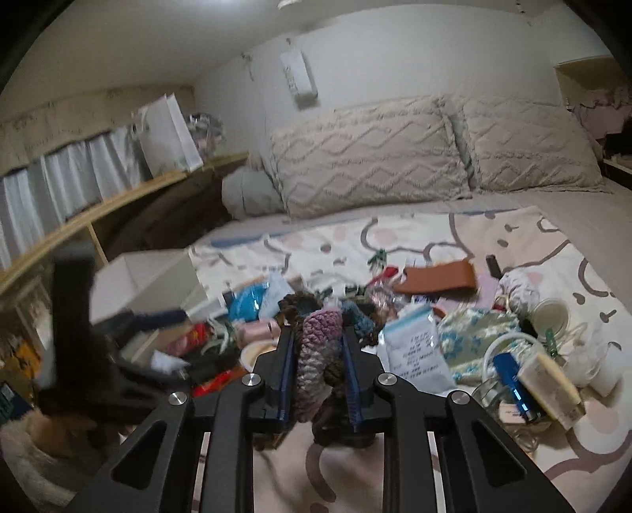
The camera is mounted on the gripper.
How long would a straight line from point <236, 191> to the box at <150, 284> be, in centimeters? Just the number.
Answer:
72.9
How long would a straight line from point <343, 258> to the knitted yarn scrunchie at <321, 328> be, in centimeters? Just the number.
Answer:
36.6
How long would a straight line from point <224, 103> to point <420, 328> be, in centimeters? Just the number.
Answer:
159.8
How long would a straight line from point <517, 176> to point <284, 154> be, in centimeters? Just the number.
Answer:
83.0
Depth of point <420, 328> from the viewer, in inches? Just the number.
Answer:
8.5
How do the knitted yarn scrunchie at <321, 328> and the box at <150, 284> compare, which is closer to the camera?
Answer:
knitted yarn scrunchie
